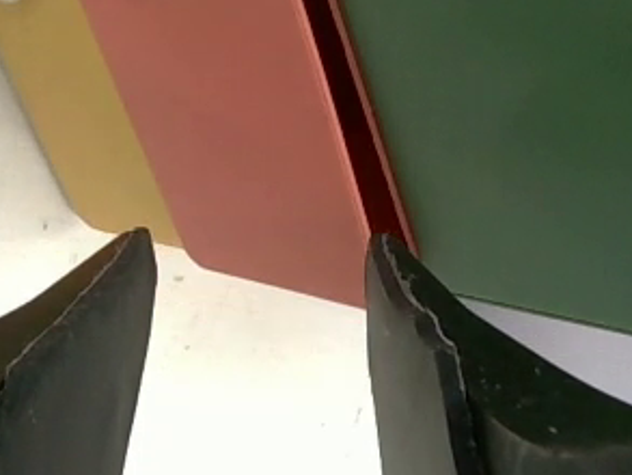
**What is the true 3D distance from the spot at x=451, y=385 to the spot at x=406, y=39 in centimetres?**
8.1 centimetres.

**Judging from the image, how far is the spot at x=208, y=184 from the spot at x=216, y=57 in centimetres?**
3.9 centimetres.

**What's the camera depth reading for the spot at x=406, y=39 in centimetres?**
14.9 centimetres.

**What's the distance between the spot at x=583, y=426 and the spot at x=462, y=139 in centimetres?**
8.9 centimetres.

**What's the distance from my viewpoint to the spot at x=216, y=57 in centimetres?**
17.2 centimetres.

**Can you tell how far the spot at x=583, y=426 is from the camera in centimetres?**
7.1 centimetres.

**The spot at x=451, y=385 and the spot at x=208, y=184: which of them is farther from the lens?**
The spot at x=208, y=184.

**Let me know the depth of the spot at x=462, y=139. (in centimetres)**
15.4 centimetres.

